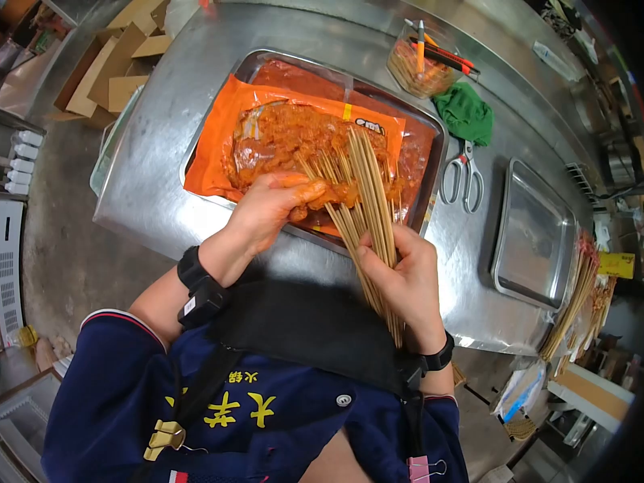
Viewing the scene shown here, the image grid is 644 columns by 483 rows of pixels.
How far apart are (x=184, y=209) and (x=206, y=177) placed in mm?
82

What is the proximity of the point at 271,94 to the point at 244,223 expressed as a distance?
0.24 m

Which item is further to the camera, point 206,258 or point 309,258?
point 309,258

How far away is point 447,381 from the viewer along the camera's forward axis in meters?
0.28

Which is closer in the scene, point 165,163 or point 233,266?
point 233,266

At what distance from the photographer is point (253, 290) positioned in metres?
0.26

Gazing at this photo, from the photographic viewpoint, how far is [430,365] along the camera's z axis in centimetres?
25.5

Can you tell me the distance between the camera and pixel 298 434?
0.11 meters

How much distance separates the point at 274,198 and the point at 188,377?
0.19m

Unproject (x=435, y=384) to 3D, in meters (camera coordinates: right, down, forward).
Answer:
(0.162, 0.191, 0.272)

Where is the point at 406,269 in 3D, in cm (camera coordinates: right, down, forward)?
(8.3, 2.7, 23.1)

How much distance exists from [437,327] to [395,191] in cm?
19.1

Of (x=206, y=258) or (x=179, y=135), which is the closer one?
(x=206, y=258)

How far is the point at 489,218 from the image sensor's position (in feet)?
1.45

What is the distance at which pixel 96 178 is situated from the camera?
522mm

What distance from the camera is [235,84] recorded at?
33.4 cm

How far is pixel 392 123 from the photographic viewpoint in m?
0.36

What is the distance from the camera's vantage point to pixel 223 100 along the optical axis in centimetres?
33.0

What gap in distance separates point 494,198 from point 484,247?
0.11 meters

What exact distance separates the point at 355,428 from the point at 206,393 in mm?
109

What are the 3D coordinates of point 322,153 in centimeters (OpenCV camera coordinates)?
(0.3, -12.9, 35.1)
